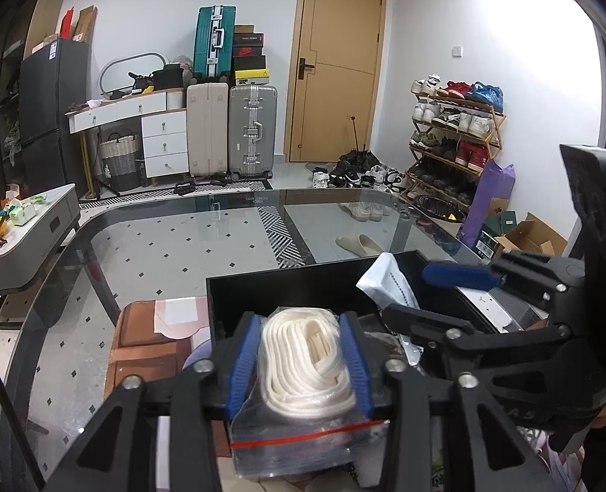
Check the photo: how much farther is the spot at (383, 76) than the spot at (308, 466) (centimetres)? Return JSON.
=> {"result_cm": 201.6}
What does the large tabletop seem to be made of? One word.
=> Glass
Compute the depth of the spot at pixel (147, 345) in camera coordinates. Answer in centimetres. Return JSON.
=> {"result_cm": 17.4}
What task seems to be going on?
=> Moving a bagged white cord
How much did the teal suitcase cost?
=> I can't tell the suitcase's price from the photo.
How far back from the lens is the spot at (389, 393) (centimetres)? Return JSON.
=> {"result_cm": 6.4}
Which sits closer to the camera, the black storage box at pixel (285, 285) or the spot at (190, 172), in this frame? Return JSON.
=> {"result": "black storage box at pixel (285, 285)"}
